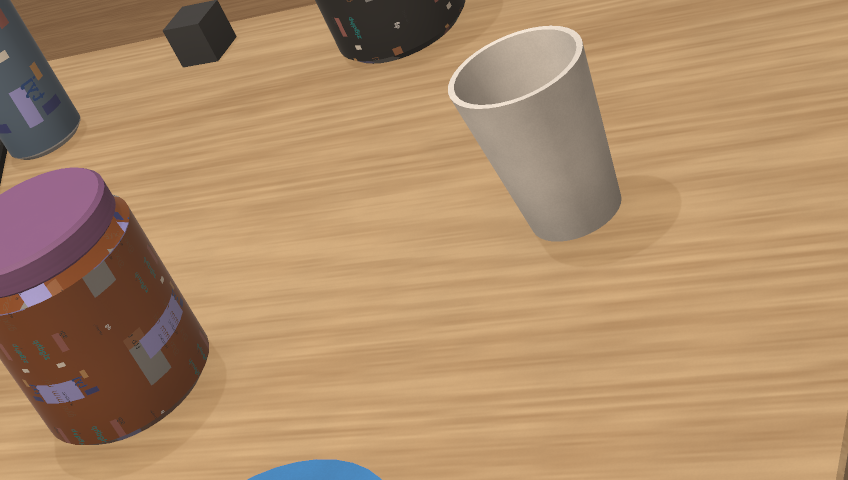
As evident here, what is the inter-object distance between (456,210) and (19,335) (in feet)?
0.74

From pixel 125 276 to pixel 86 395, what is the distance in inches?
2.35

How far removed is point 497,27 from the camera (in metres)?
0.97

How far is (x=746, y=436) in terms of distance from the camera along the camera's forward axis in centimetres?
61.5

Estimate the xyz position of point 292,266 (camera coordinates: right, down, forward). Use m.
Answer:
(-0.068, 0.014, 0.843)

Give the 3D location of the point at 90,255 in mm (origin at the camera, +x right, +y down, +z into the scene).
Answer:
(-150, 7, 734)

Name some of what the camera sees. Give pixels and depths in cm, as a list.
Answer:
- cube (199,33): 108.1 cm

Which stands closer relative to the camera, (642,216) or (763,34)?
(642,216)

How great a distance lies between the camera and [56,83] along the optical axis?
1.07 meters

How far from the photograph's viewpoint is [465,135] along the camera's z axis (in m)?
0.88

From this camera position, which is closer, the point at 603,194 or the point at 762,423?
the point at 762,423

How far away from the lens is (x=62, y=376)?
0.75 metres

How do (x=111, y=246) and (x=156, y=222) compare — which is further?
(x=156, y=222)

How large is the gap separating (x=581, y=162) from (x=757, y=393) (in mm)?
154

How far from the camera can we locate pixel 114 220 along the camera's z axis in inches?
29.56

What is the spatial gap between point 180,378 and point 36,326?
77mm

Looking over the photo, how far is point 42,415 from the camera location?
78.0 cm

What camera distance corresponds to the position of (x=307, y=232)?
2.837 feet
